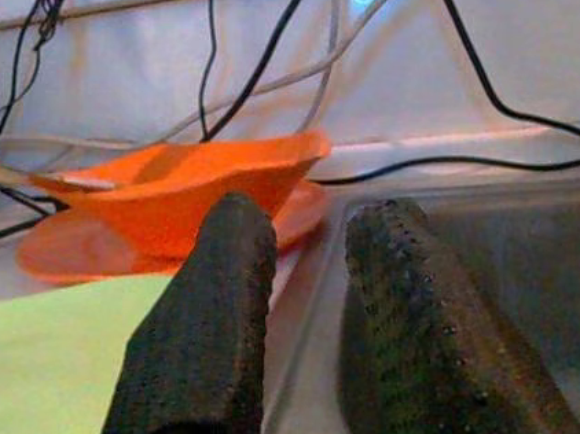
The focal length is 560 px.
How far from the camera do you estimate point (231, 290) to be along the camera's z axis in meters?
0.07

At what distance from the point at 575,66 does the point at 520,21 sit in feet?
0.21

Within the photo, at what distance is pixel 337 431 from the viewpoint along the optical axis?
184 millimetres

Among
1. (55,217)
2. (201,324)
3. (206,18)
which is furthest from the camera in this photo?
(206,18)

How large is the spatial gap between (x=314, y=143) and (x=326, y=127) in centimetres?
13.6

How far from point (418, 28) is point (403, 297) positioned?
18.22 inches

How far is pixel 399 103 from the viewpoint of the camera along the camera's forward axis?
0.52 meters

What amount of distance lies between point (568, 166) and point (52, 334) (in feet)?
1.41

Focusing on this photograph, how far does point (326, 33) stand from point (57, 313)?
35.4 cm

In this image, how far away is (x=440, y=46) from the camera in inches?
19.39

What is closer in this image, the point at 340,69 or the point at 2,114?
the point at 340,69

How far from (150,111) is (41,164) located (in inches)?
5.75

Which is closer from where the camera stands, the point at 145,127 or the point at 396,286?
the point at 396,286

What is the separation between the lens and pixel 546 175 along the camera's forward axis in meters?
0.47

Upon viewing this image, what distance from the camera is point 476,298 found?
7.3cm

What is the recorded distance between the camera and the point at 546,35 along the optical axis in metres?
0.48

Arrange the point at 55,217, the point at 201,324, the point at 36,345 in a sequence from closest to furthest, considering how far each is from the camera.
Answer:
the point at 201,324
the point at 36,345
the point at 55,217

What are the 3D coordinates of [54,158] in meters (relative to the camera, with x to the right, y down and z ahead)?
(-0.263, -0.065, 0.601)

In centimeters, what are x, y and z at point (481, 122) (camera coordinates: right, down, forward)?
(17.9, -8.8, 51.0)

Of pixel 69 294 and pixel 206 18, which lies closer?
pixel 69 294

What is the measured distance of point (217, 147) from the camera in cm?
46.4

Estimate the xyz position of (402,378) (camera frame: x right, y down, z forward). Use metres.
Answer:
(0.015, 0.022, 0.077)

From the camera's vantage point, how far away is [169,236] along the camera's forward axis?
332 millimetres
